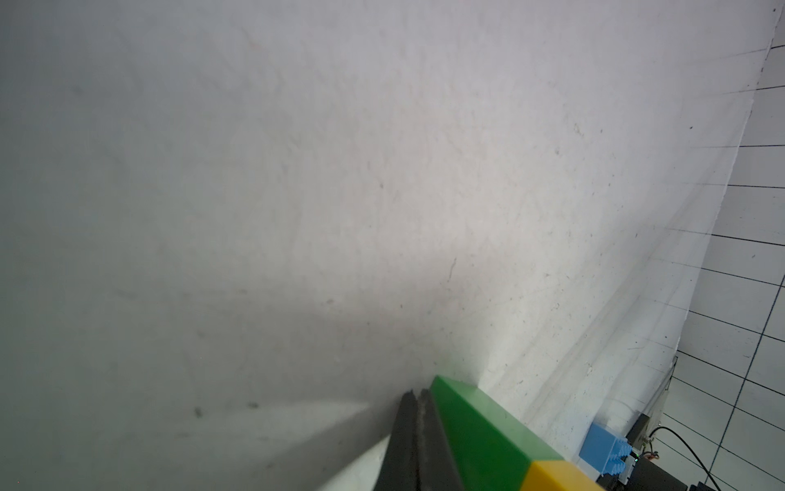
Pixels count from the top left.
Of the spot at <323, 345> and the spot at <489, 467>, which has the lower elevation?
the spot at <323, 345>
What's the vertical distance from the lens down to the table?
2.4 inches
